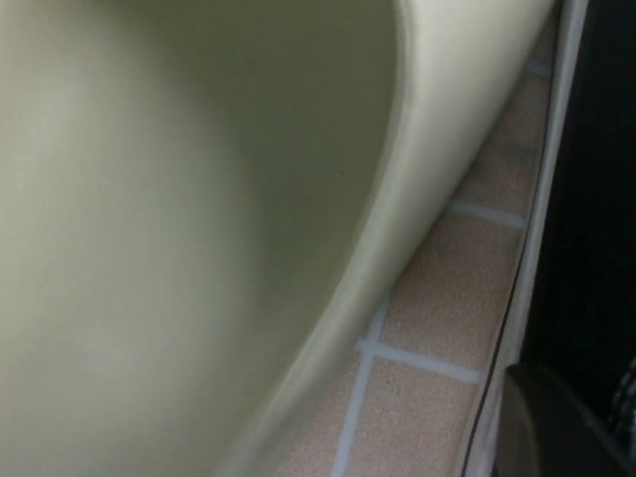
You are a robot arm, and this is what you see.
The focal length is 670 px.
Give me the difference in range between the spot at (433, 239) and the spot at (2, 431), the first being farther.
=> Something like 2.7cm.
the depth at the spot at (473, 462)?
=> That's 16.5cm.
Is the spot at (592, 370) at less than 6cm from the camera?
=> No.
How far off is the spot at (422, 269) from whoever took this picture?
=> 17.1cm from the camera.
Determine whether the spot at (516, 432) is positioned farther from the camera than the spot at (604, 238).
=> No.
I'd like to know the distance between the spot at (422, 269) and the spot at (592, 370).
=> Somewhere around 6.3cm.
